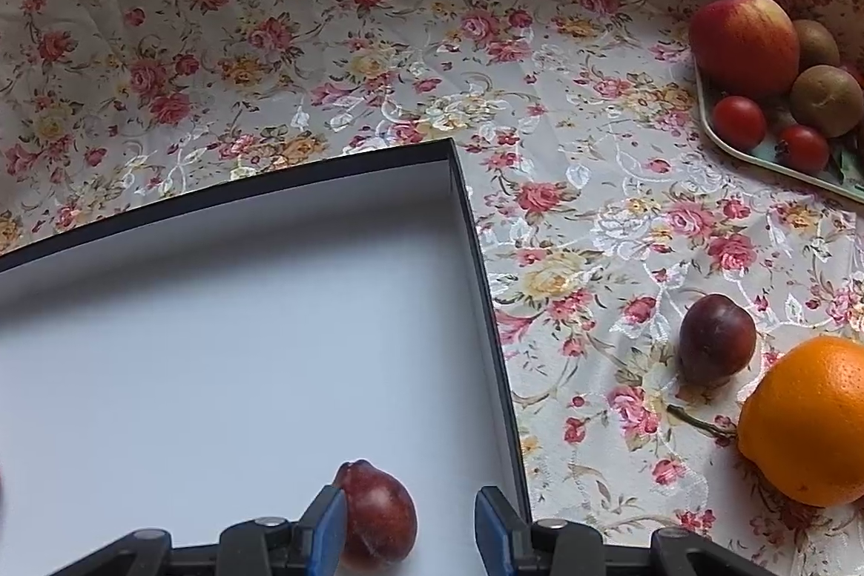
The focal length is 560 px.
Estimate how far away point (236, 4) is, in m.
0.303
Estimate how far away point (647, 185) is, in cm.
27.1
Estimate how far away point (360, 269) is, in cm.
25.8
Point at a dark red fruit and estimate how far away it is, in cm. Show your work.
Pixel: (380, 511)
Opposite edges: (370, 463), (382, 566)
Size in the image = √((382 - 370)² + (566 - 463)²) = 104 px
Real size ≈ 3.8 cm
Distance = focal length × real size / size in the image = 560 × 3.8 / 104 = 20.5 cm
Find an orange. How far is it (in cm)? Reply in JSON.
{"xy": [816, 427], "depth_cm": 16.1}
